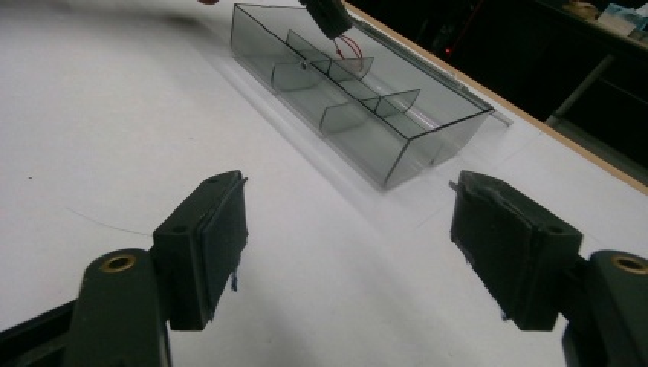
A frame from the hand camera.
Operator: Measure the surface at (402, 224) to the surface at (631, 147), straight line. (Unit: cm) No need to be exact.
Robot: 164 cm
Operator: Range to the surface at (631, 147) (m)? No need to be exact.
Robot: 1.32 m
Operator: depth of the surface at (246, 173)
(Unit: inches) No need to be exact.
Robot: 7 in
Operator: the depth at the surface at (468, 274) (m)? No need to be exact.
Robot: 0.18 m
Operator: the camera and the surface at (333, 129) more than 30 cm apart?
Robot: Nope
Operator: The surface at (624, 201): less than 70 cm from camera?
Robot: Yep
